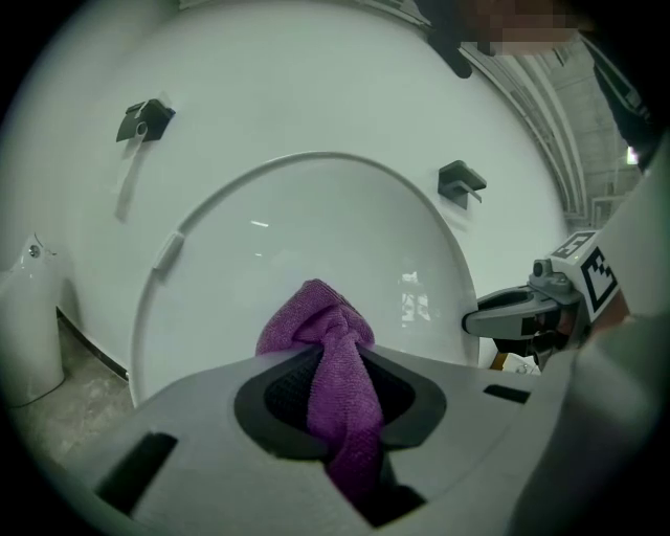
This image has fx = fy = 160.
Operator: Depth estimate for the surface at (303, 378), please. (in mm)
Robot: 77mm
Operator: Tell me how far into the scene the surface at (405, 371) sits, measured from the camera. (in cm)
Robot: 6.7cm
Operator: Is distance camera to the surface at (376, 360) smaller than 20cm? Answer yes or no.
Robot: yes
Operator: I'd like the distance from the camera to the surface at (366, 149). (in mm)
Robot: 396mm
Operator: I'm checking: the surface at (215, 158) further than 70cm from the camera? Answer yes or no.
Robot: no
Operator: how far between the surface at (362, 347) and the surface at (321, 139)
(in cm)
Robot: 49.6cm
